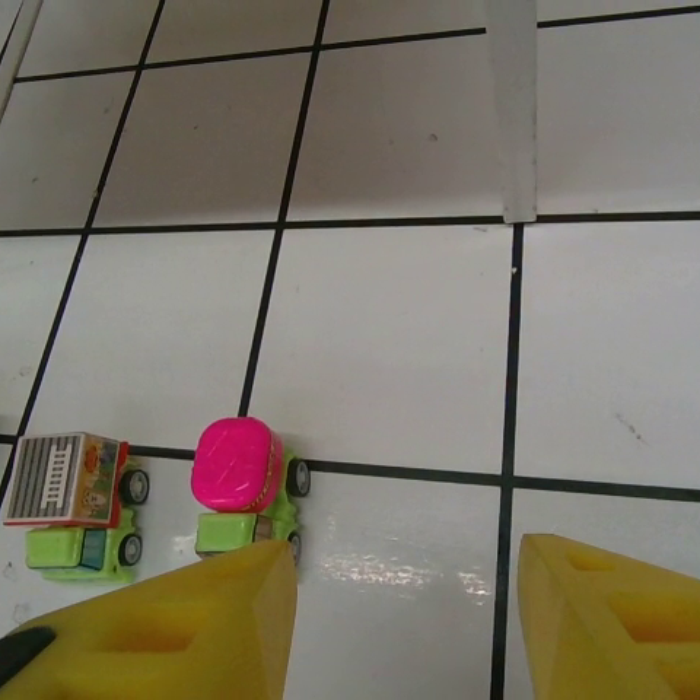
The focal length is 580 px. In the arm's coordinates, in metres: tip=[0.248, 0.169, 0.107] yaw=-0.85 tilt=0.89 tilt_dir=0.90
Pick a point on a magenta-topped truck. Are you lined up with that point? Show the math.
Magenta-topped truck: pixel (236, 481)
Where the gripper would land if lowered straight down: (473, 583)
Gap right in the picture ≈ -0.066 m
Gap up in the picture ≈ 0.028 m
Picture right, in the arm's axes = (cos(yaw), sin(yaw)) = (cos(-0.85), sin(-0.85)) = (0.660, -0.751)
Picture up, in the arm's axes = (-sin(yaw), cos(yaw)) = (0.751, 0.660)
Move = gap right × picture right + gap up × picture up = -0.066 × (0.660, -0.751) + 0.028 × (0.751, 0.660) = (-0.023, 0.068) m
Target = tip + move = (0.248, 0.169) + (-0.023, 0.068) = (0.225, 0.237) m
Length of the move = √((-0.023)² + 0.068²) = 0.072 m
Lined up (within 0.02 m)? 0.072 ≥ 0.02, so no
